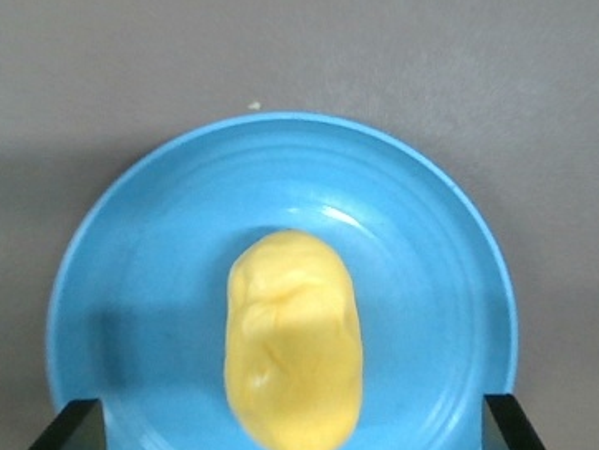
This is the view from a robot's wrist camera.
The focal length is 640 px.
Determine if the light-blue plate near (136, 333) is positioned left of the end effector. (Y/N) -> Y
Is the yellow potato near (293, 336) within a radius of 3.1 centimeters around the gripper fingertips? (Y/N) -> N
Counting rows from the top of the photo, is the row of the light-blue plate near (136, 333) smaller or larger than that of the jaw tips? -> smaller
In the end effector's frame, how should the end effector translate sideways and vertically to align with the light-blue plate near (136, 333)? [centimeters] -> left: 7.5; down: 2.0
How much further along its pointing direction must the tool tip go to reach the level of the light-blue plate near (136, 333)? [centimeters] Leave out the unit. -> 11.2
